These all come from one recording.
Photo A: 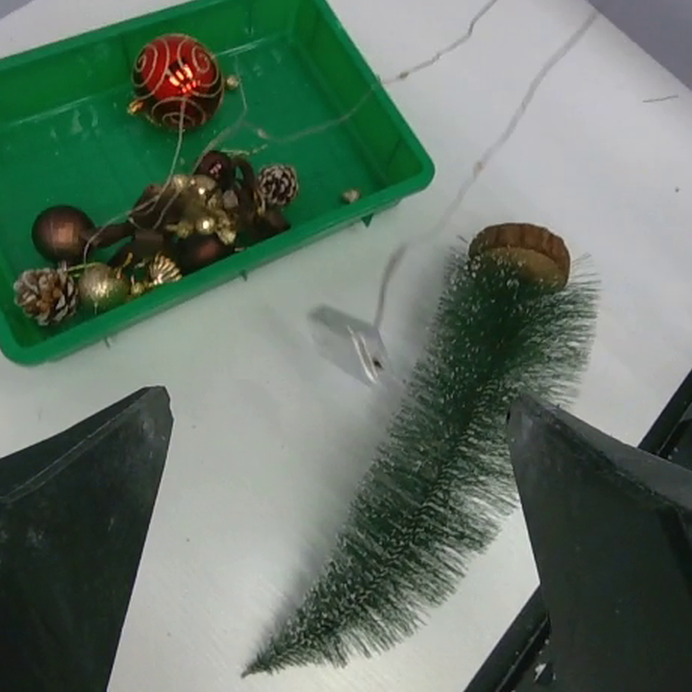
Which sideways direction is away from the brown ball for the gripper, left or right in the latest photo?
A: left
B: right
B
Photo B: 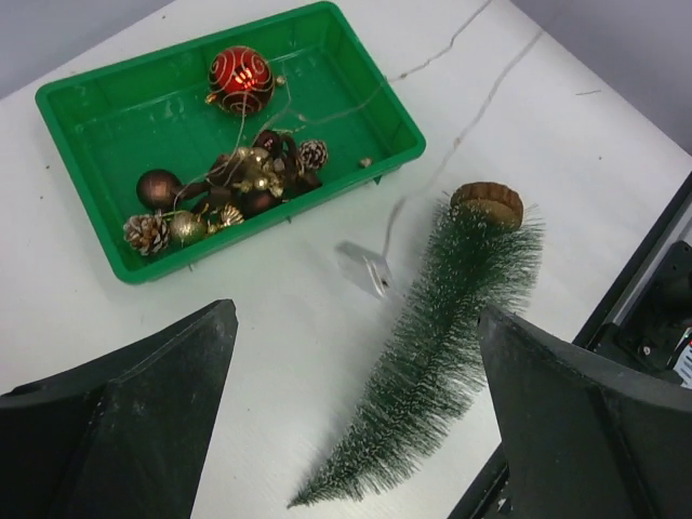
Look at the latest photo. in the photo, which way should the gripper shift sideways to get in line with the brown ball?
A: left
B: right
A
